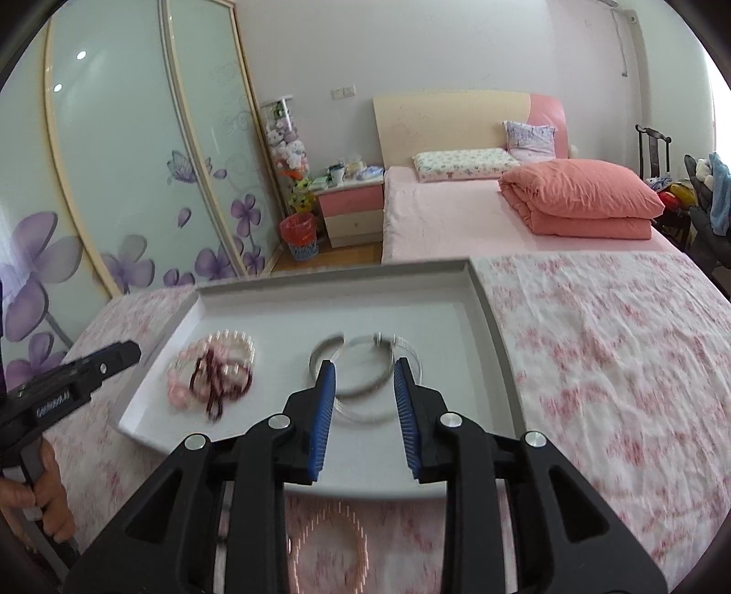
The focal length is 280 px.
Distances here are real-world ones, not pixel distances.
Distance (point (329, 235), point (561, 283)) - 1855 mm
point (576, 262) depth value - 276 mm
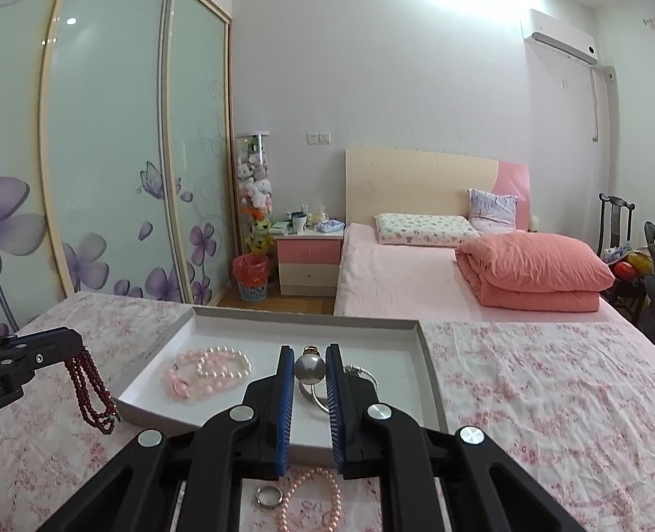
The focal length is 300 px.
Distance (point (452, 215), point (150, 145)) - 2041 mm
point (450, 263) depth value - 1525 mm
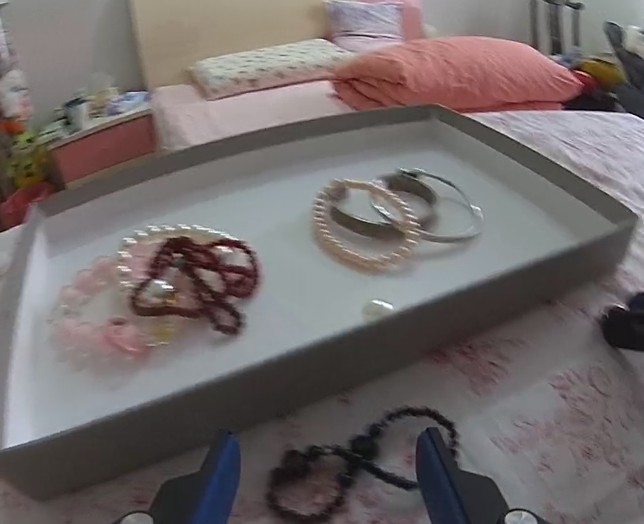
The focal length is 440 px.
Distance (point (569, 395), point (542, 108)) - 1377 mm
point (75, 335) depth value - 179 mm
